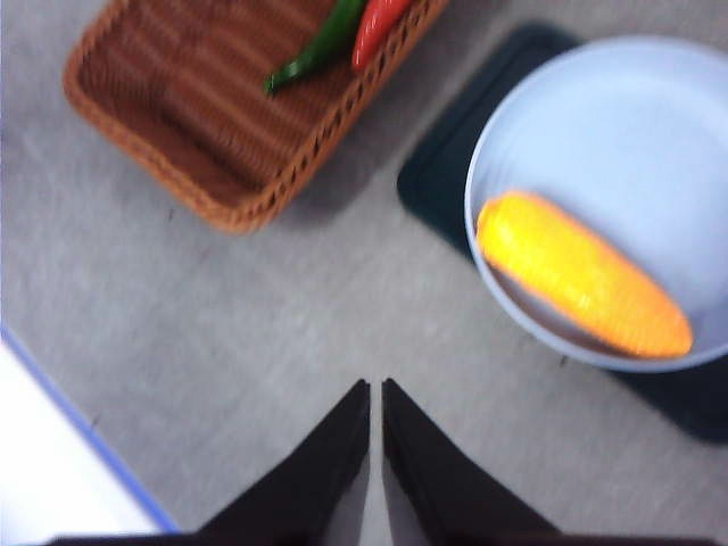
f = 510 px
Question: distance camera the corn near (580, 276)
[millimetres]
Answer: 292 millimetres

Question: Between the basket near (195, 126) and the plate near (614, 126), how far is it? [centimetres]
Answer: 30.1 centimetres

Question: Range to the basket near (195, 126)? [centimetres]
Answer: 39.1 centimetres

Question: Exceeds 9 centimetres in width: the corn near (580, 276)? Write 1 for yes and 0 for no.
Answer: 0

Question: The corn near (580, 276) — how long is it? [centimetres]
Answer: 14.0 centimetres

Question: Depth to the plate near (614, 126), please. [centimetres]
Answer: 34.6 centimetres

